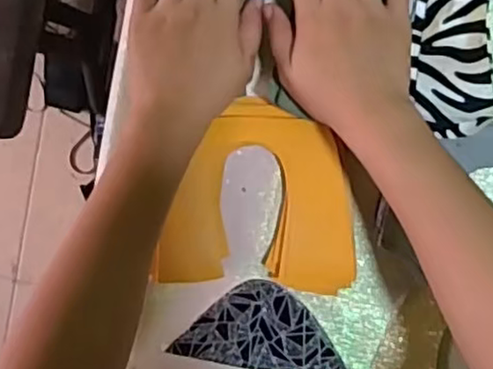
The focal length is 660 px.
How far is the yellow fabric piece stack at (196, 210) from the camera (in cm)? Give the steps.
Endpoints: (154, 264), (356, 264)
Actual size ≈ 15.5 cm
Apparent size = 356 − 154 = 202 px
Depth = focal length × actual size ÷ apparent size = 660 × 15.5 ÷ 202 = 50.6 cm
